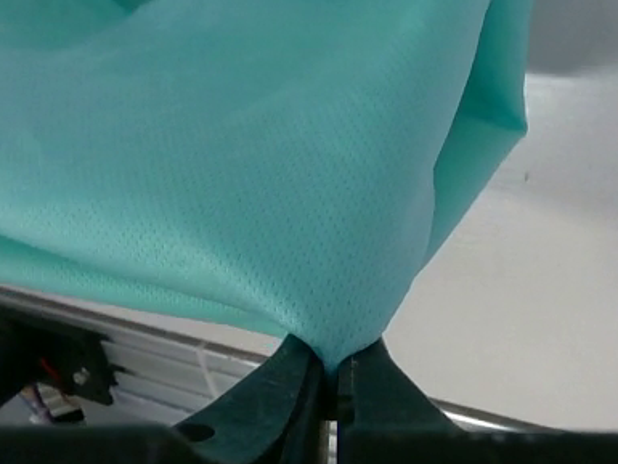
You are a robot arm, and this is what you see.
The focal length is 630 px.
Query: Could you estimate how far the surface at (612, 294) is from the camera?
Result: 25.1cm
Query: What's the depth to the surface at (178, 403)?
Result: 46.9cm
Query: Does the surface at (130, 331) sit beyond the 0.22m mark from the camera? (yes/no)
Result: yes
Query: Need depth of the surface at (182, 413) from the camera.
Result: 47.1cm
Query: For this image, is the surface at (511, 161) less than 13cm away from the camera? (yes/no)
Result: no
